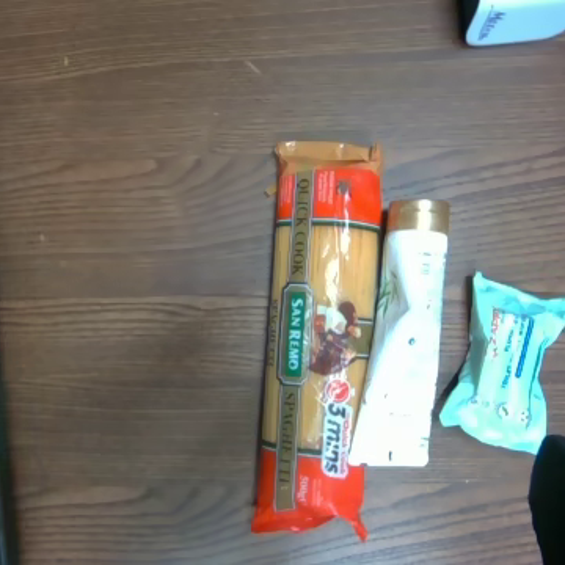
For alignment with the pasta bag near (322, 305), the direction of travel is right.
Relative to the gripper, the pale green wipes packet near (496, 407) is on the right.
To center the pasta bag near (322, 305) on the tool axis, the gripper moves 5.5 cm right and 12.0 cm down.
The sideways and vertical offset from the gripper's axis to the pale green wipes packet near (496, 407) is 19.0 cm right and 18.8 cm down.
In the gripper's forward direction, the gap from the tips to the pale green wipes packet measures 24.2 cm.
